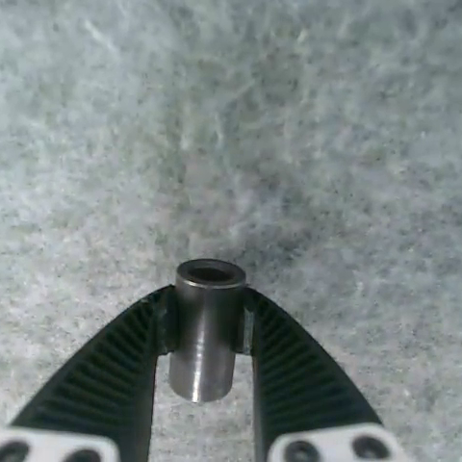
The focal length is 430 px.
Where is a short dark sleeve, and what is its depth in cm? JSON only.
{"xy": [204, 361], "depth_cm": 11.8}
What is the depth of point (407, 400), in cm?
15.5
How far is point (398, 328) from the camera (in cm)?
14.2
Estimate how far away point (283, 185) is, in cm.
12.3
